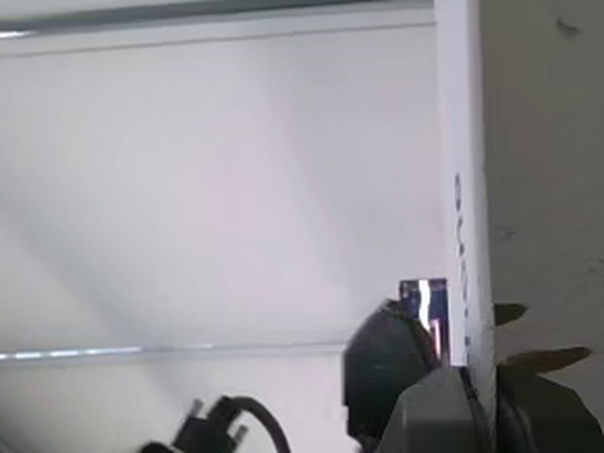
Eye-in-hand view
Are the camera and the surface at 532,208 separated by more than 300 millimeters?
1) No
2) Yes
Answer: 1
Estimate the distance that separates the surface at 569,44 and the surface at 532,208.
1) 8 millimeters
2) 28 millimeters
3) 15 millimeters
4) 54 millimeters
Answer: 2
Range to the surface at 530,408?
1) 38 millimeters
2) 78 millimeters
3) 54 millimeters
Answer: 2
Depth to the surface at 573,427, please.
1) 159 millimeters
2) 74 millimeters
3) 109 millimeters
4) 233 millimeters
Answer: 2
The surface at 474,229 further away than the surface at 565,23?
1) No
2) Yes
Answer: 1
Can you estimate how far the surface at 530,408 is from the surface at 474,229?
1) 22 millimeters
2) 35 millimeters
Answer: 1
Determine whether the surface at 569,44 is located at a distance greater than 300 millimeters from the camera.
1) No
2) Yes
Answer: 1
